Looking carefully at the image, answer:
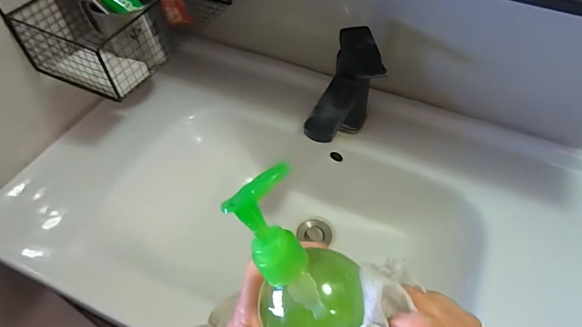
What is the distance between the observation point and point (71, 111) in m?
0.71

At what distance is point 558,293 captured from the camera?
47.0 centimetres

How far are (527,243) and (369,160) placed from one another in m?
0.26

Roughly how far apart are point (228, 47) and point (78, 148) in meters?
0.28

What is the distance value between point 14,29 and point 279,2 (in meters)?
0.38

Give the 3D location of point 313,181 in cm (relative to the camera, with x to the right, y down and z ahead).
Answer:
(3.9, 2.9, 69.9)

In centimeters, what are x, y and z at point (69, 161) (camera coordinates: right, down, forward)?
(-31.9, -0.5, 64.8)

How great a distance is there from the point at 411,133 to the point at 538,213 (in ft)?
0.71

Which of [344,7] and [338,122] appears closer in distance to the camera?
[338,122]

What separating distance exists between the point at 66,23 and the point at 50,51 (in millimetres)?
47

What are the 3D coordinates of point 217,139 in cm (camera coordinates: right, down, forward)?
(-11.5, -3.9, 68.3)

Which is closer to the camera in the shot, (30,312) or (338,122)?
(338,122)

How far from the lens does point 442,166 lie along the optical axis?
64.0cm

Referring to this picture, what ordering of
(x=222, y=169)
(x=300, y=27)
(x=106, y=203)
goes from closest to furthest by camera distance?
1. (x=106, y=203)
2. (x=222, y=169)
3. (x=300, y=27)

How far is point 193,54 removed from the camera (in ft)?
2.25

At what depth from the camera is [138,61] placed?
1.898 feet

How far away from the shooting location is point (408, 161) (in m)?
0.66

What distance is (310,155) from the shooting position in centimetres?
68.8

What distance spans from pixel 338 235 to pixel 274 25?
38.1cm

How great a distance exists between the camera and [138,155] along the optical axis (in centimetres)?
65.4

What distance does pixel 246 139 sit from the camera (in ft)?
2.26

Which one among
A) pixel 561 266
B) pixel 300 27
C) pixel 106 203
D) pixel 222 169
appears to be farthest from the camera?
pixel 300 27

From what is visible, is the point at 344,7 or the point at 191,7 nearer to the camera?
the point at 191,7
